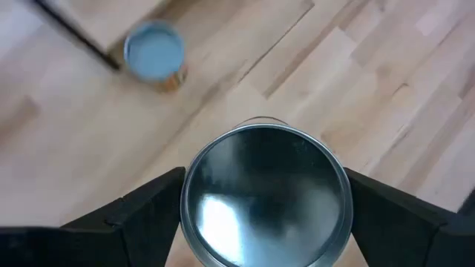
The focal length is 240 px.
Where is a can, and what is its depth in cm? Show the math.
Position in the image: (265, 194)
Edges: (181, 195), (352, 195)
Size in the image = 352 − 181 = 171 px
Actual size ≈ 6.6 cm
Depth = focal length × actual size / size in the image = 240 × 6.6 / 171 = 9.3 cm
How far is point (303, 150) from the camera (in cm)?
9.3
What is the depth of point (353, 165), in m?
0.341
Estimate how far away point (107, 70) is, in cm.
30.6
